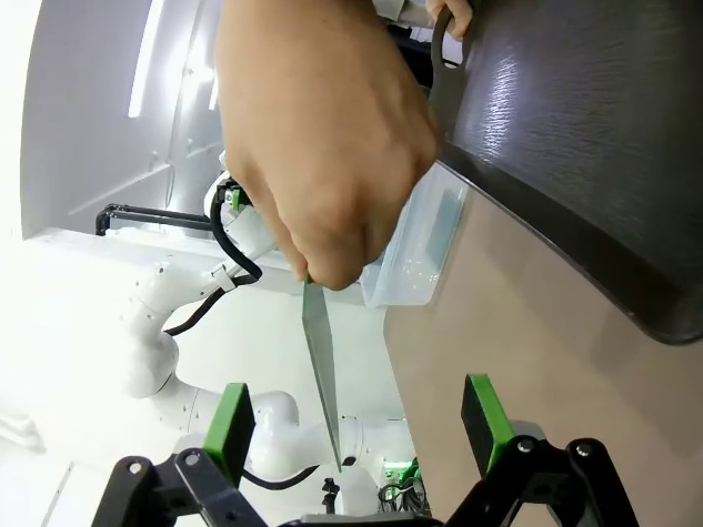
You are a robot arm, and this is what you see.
the spot at 8,206 camera range - 1.58 m
the spot at 240,338 camera range - 1.93 m
the spot at 83,449 camera range - 2.30 m
the spot at 491,448 camera range - 0.11 m
the spot at 655,505 camera range - 0.16 m
the spot at 112,59 camera range - 2.16 m
the spot at 491,448 → the spot at 8,206 length - 2.43 m
viewer distance to the spot at 148,381 - 0.72 m
